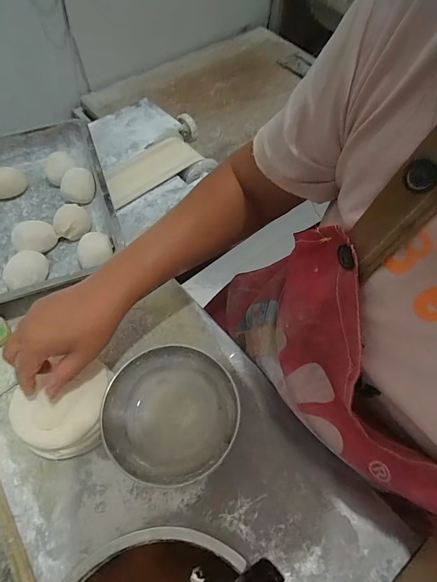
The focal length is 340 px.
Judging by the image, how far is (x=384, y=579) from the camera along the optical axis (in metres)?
0.35

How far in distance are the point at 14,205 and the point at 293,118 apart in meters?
0.50

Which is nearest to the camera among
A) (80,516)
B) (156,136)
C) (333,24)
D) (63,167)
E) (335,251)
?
(335,251)

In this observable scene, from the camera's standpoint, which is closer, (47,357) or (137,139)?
(47,357)

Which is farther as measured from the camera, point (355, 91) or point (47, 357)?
point (47, 357)

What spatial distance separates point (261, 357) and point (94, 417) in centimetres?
21.2

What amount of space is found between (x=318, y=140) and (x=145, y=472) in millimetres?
345

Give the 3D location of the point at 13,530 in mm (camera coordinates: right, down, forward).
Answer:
(-209, 245, 344)

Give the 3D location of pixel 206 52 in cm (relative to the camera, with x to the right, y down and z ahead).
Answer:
(-5.3, -108.5, 153.2)

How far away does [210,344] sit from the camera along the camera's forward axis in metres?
0.47

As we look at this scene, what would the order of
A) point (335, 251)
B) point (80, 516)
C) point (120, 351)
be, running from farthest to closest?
point (120, 351), point (80, 516), point (335, 251)

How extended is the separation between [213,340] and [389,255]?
0.28 metres

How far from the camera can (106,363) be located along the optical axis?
0.44m

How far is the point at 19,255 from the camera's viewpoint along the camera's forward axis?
1.572 ft

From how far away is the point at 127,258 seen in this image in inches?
13.61

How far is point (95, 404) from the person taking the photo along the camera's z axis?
37.2cm

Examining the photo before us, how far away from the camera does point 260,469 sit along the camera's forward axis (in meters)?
0.39

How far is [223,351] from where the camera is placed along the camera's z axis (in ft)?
1.51

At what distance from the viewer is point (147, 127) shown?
2.252ft

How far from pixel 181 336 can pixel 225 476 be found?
18.1 cm

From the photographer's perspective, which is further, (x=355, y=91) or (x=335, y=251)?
(x=335, y=251)

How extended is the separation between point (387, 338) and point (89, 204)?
50.3 cm

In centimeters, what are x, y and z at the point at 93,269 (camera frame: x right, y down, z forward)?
(-16.7, -2.9, 45.1)
